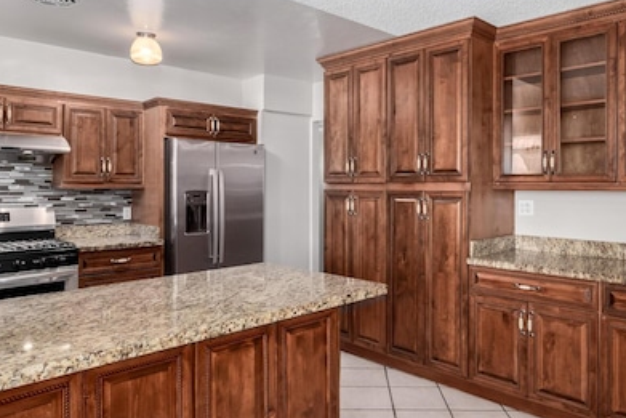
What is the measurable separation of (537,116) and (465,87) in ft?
1.69

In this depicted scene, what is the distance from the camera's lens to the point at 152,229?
455 cm

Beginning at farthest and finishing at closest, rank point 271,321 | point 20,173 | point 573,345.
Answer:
point 20,173 > point 573,345 > point 271,321

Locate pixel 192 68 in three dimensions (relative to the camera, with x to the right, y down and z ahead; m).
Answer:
(-1.15, -1.36, 4.95)

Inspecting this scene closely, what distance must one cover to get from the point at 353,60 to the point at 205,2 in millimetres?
1258

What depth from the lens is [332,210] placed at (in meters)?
4.15

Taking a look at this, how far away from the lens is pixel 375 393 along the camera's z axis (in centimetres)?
336

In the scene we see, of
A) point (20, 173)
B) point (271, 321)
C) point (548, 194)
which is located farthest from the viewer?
point (20, 173)

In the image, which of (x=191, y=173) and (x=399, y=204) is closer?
(x=399, y=204)

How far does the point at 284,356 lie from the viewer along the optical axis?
83.6 inches

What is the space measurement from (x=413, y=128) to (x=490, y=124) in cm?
52

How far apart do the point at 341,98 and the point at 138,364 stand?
2843 millimetres

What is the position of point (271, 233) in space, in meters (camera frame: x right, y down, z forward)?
(-0.42, 0.24, 5.35)

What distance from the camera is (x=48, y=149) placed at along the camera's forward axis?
3985 millimetres

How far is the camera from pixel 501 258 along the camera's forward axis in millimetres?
3200

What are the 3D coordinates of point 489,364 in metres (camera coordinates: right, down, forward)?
(1.10, 0.96, 3.17)

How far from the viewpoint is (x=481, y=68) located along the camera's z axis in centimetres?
331

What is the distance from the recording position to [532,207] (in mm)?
3574

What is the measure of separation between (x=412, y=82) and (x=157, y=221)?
2438 mm

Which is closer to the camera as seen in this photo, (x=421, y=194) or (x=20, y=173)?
(x=421, y=194)

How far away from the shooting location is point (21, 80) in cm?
413

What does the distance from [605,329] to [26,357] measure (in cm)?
260

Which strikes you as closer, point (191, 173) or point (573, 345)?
point (573, 345)
